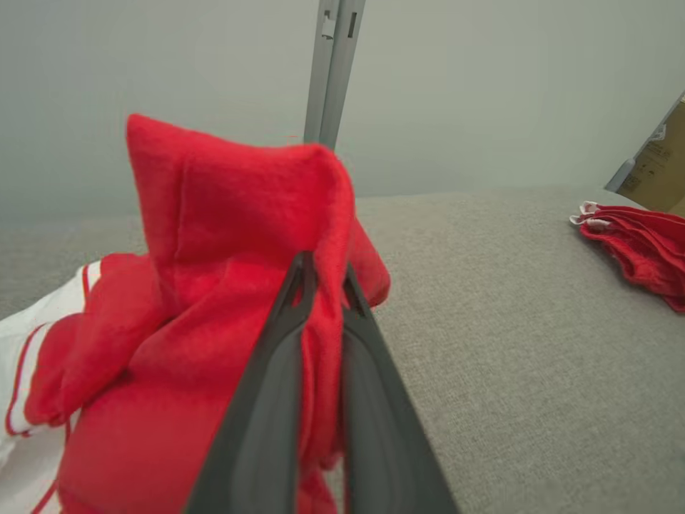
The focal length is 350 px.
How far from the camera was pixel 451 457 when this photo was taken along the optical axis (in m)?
0.191

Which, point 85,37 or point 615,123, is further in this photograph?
point 615,123

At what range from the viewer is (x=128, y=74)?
1.247 feet

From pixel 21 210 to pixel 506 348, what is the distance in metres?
0.576

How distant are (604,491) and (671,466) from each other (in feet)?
0.191

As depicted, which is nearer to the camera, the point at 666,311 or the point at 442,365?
the point at 442,365

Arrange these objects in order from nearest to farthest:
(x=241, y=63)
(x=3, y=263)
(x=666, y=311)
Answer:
(x=3, y=263)
(x=666, y=311)
(x=241, y=63)

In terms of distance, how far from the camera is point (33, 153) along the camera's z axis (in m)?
0.379

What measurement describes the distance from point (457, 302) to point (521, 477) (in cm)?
11.6

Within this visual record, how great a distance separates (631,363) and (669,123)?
0.971m

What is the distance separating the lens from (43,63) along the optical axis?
32.6cm

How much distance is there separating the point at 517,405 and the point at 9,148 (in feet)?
1.843

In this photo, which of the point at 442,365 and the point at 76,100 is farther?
the point at 76,100

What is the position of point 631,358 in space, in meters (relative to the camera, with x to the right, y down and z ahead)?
(0.214, 0.075, 0.272)

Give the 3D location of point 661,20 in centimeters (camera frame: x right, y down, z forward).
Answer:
(62.5, -46.3, 68.1)

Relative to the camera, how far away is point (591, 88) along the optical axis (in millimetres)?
755

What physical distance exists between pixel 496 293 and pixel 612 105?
81.0 cm

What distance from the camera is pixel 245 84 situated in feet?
1.546

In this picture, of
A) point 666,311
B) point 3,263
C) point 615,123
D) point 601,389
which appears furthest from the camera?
point 615,123

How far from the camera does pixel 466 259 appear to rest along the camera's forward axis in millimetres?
311

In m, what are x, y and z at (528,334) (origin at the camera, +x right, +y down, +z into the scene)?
(0.134, 0.056, 0.265)

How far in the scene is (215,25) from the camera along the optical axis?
398 millimetres

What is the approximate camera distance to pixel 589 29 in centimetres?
64.4
